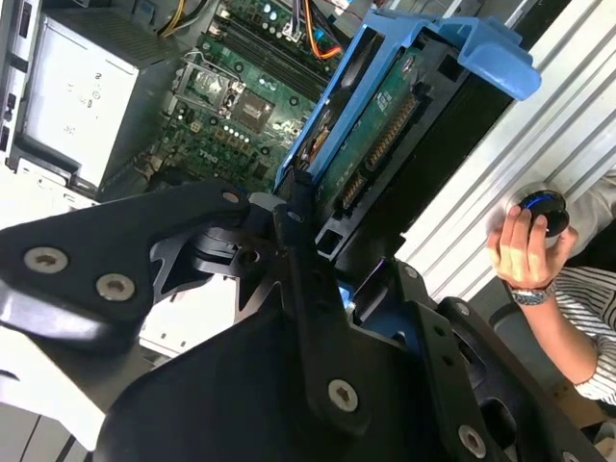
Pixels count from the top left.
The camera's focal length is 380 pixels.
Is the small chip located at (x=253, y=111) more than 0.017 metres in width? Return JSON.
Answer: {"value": true}
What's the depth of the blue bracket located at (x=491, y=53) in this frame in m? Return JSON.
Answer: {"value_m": 0.098}
